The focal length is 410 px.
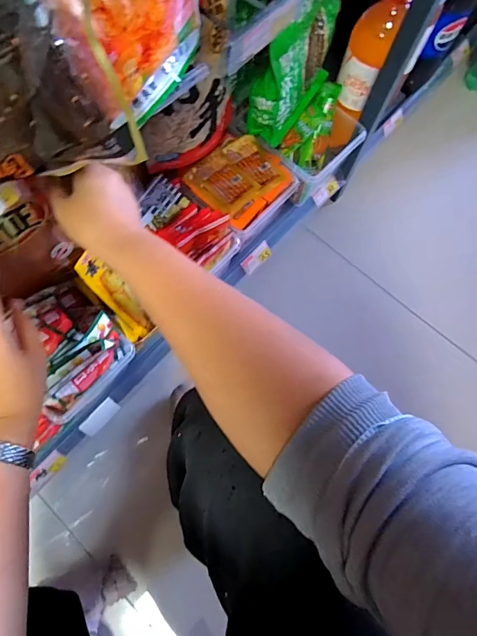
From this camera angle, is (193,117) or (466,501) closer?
(466,501)

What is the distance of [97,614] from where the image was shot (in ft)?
2.353

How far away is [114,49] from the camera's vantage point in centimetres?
26.6

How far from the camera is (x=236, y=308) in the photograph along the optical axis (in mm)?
308

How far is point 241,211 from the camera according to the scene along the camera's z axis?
0.682m

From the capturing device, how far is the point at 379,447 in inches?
10.17

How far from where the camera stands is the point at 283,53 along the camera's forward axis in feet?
1.782

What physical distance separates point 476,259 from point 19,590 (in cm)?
174.6

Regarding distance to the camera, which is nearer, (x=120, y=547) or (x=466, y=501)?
(x=466, y=501)

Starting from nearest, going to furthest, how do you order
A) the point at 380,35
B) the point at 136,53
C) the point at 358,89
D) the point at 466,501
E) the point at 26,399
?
1. the point at 466,501
2. the point at 136,53
3. the point at 26,399
4. the point at 380,35
5. the point at 358,89

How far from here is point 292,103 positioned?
65.4 cm

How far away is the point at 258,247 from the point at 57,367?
0.442m

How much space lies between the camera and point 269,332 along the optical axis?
302 millimetres

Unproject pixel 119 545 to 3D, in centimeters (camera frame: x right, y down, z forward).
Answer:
(-22.7, 42.9, 78.9)

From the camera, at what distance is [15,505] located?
31.5cm

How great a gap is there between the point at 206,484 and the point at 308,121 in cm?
61.6

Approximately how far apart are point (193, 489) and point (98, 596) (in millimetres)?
519

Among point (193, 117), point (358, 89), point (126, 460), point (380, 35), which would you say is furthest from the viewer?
point (126, 460)

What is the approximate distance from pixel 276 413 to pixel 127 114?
23.7 cm

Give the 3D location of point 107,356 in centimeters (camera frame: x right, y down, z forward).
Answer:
(-19.1, 5.5, 59.3)

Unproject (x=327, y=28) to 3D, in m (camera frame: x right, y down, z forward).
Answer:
(0.135, -0.443, 0.617)

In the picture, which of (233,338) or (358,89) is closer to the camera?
(233,338)

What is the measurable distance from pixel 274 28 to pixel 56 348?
0.465m
